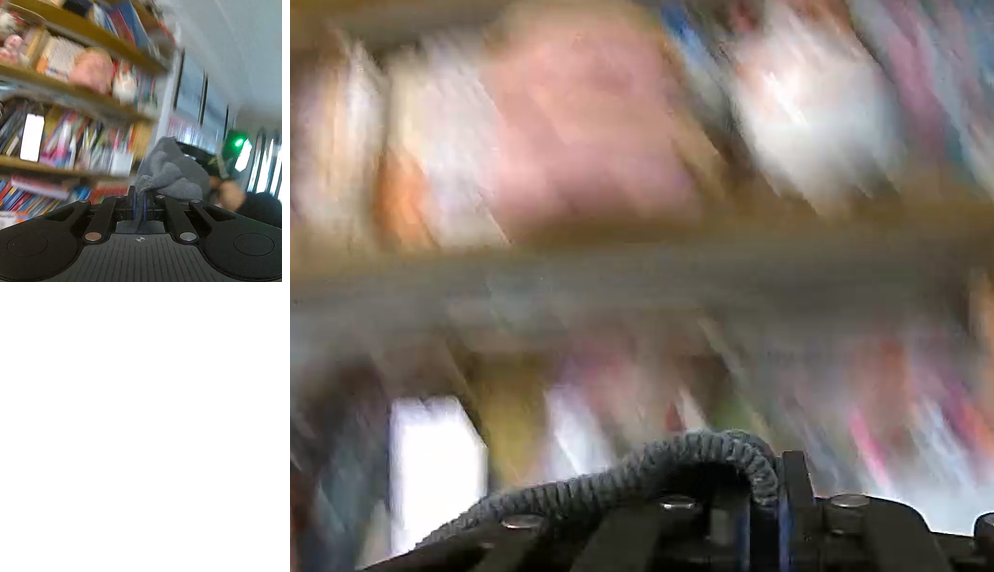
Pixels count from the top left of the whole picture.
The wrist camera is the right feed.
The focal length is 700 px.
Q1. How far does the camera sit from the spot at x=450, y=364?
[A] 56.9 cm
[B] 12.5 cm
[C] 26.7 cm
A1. [A]

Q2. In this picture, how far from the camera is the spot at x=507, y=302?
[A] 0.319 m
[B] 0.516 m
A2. [B]

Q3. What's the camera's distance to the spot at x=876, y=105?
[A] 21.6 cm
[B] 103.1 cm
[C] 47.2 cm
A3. [C]

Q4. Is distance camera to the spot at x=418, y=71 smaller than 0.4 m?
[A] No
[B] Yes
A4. [A]

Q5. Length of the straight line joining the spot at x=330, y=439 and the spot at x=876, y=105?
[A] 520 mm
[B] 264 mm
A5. [A]

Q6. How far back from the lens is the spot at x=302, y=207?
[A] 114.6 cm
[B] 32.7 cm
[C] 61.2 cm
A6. [C]

